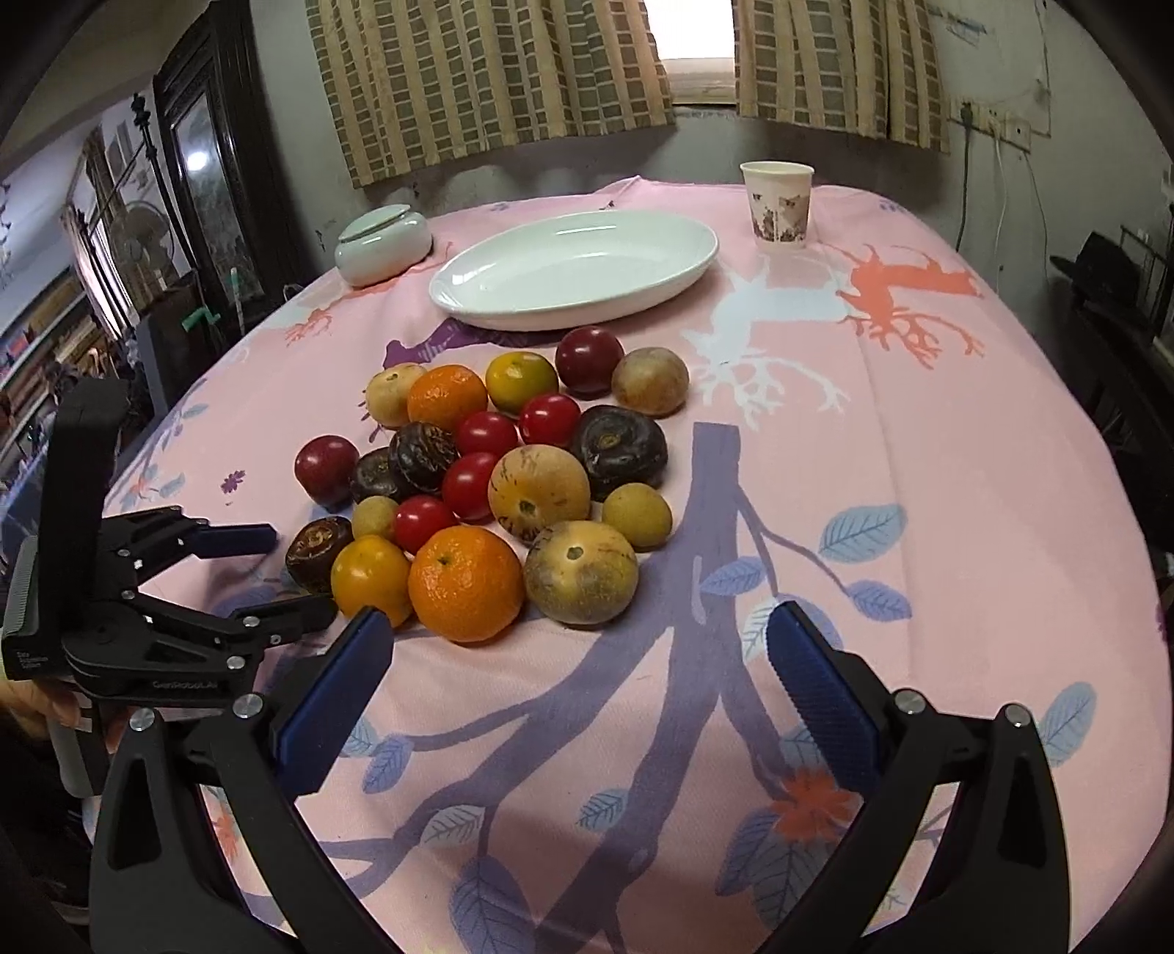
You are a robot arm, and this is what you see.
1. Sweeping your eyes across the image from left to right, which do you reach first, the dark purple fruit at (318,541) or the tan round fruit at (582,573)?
the dark purple fruit
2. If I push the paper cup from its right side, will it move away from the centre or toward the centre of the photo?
toward the centre
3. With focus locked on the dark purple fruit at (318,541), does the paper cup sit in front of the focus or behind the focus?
behind the focus
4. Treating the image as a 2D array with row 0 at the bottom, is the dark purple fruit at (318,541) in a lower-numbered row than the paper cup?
yes
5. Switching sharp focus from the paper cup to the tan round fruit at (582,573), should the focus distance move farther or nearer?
nearer
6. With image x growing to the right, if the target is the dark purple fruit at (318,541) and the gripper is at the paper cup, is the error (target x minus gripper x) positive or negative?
negative
